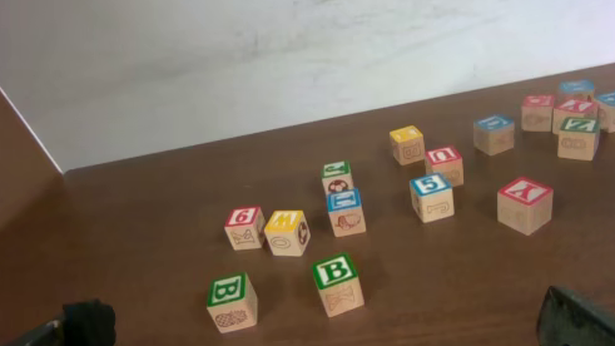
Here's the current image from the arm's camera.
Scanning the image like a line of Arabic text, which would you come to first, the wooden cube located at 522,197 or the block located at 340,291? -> the wooden cube
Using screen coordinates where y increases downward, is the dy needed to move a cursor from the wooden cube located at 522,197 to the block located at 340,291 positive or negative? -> positive
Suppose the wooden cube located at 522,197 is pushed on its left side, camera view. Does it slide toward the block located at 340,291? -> no
